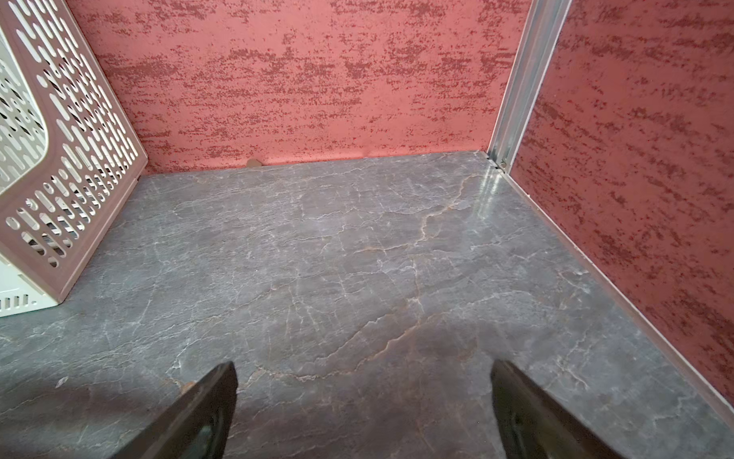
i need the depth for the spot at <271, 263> Estimated at 27.2 cm.
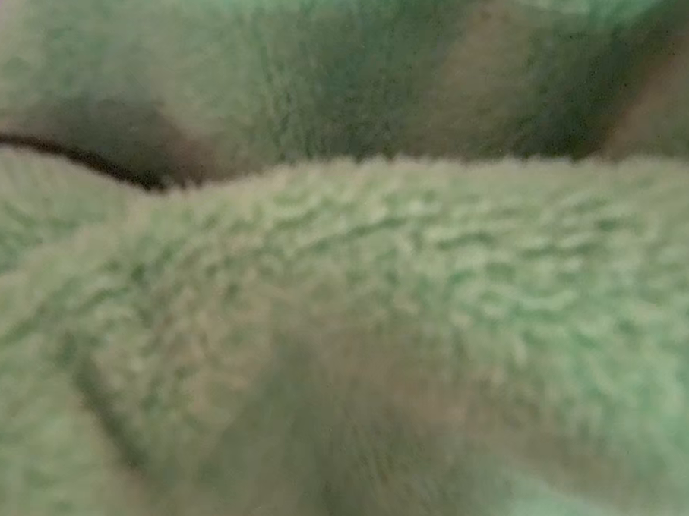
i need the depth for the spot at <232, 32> Estimated at 6.8 cm.
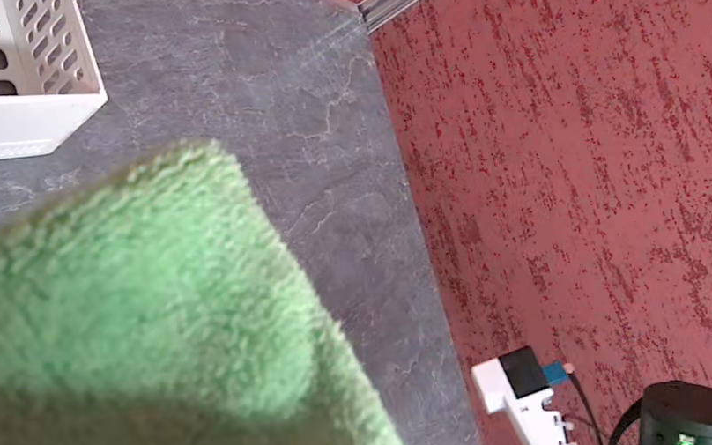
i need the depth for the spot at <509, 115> Estimated at 80.5 cm.
